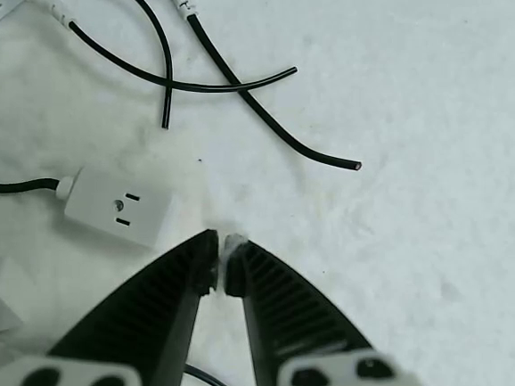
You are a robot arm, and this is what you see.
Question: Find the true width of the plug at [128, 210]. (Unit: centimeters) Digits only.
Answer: 2.7

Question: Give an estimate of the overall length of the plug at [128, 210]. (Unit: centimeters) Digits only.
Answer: 5.4

